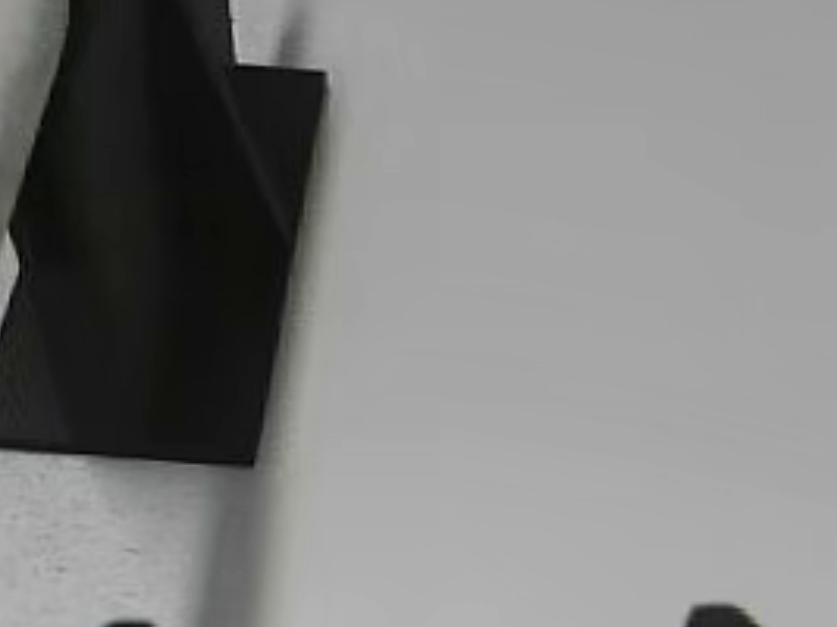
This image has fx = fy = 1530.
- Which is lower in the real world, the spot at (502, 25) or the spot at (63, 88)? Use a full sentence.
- The one that's lower is the spot at (502, 25).
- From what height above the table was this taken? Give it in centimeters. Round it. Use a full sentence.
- The camera is 34 cm above the table.
